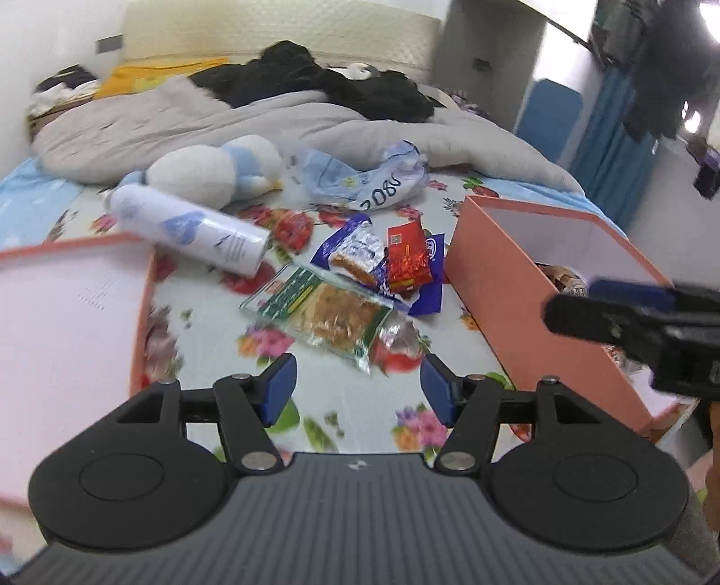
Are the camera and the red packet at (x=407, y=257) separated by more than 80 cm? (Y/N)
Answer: N.
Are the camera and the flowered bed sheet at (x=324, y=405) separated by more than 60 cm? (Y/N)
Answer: N.
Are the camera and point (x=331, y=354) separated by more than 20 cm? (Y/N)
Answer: Y.
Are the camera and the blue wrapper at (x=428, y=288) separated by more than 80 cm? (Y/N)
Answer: N.
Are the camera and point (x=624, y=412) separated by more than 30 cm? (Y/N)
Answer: N.
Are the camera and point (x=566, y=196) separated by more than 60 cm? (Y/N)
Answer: Y.
